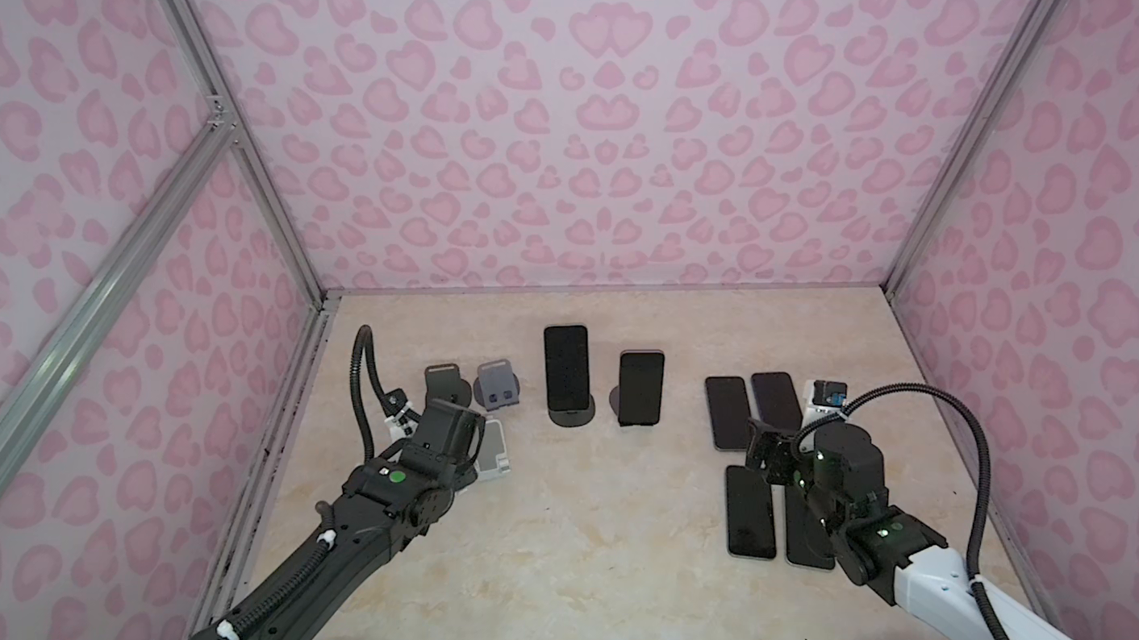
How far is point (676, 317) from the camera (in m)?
1.189
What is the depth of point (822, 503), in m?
0.677
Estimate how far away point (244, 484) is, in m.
1.004
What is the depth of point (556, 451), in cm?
99.1
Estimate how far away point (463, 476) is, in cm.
75.9
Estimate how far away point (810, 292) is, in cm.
123.3
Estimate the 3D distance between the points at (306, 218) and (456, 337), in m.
0.351
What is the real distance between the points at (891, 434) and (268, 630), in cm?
95.9
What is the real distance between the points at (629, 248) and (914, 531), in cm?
72.9
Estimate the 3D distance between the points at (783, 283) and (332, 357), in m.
0.916
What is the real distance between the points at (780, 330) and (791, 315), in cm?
4.9
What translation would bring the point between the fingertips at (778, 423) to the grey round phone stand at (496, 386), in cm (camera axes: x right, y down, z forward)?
-42.1, -4.0, 17.5
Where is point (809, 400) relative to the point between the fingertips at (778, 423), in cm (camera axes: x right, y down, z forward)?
0.3, -4.3, -10.4
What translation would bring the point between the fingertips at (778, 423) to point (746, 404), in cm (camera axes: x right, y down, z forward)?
1.0, -0.7, 19.4
